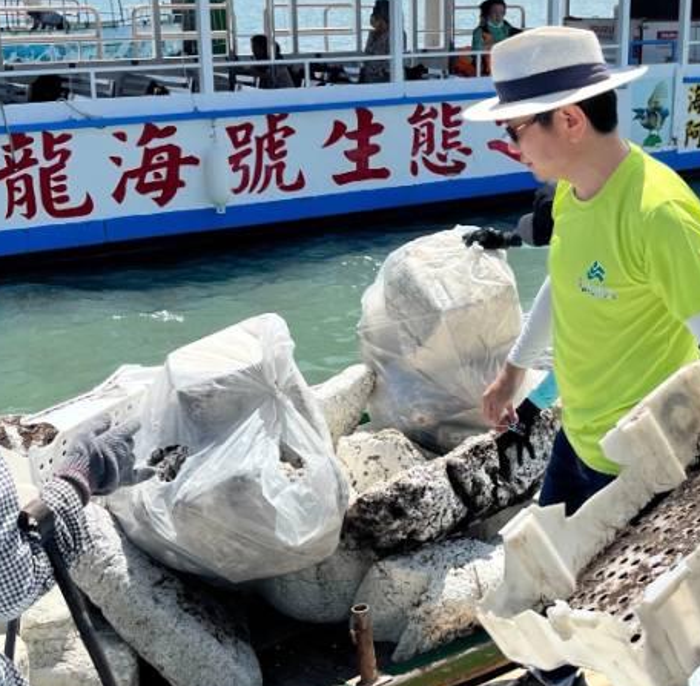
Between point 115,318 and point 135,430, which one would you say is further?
point 115,318

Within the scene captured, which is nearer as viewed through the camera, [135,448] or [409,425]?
[135,448]

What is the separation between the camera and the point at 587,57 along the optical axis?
2.15 meters

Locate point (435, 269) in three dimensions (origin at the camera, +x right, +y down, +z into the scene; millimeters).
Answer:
(301, -260, 3863)

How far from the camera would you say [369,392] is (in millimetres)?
4113

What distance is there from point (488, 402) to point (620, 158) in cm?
83

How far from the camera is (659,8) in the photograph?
488 inches

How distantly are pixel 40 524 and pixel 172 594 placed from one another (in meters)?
1.34

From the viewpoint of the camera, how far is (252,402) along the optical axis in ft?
9.93

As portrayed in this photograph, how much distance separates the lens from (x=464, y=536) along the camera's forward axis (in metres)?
3.28

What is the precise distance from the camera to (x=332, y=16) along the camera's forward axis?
42.2 feet

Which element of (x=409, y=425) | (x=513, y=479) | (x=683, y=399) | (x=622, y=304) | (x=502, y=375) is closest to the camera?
(x=683, y=399)

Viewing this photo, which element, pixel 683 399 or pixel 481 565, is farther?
pixel 481 565

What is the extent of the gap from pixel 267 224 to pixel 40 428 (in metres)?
5.83

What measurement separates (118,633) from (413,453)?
1155 millimetres

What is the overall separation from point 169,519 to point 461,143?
7.64 metres

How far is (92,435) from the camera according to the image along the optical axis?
7.50ft

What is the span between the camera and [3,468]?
1.62 meters

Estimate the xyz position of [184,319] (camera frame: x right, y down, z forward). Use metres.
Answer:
(-1.16, -0.17, 7.86)

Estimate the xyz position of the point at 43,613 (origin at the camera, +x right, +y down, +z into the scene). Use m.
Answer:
(-0.76, 0.67, 2.88)

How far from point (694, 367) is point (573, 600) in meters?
0.43

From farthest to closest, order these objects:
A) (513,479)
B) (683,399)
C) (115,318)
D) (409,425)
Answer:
(115,318)
(409,425)
(513,479)
(683,399)

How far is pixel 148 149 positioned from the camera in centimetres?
854
